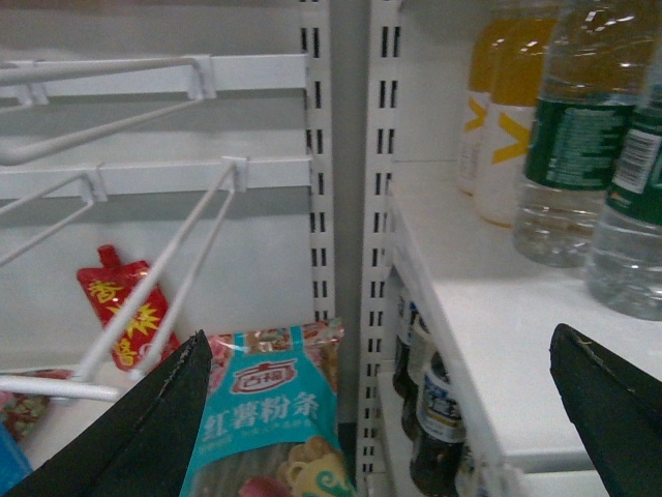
camera-to-teal noodle packet at column 274, row 415 distance ... 43.0 cm.
estimated depth of the point at column 257, row 328 ... 56.9 cm.
the point at column 273, row 26 observed depth ... 39.3 cm.
